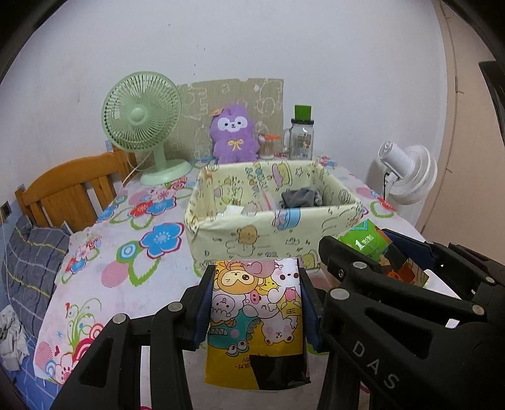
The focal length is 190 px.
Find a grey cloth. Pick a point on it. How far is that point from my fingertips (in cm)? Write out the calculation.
Where the fingertips would meet: pixel (254, 271), depth ≈ 13.1 cm
Grey cloth: pixel (304, 197), depth ≈ 25.6 cm
Ahead = object depth − fingertip depth = 25.6 − 13.1 = 12.5 cm
Right of the fingertips ≈ 6.7 cm
Down from the fingertips ≈ -6.6 cm
Total distance = √(ahead² + right² + down²) = √(12.5² + 6.7² + (-6.6)²) = 15.6 cm
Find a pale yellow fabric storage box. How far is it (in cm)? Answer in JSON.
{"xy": [283, 232], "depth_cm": 19.5}
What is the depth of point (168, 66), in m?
0.441
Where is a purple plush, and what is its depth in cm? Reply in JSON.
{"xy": [232, 130], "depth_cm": 52.6}
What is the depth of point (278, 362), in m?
0.069
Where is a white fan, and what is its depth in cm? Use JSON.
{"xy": [414, 167], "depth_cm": 56.7}
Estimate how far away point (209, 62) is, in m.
0.467
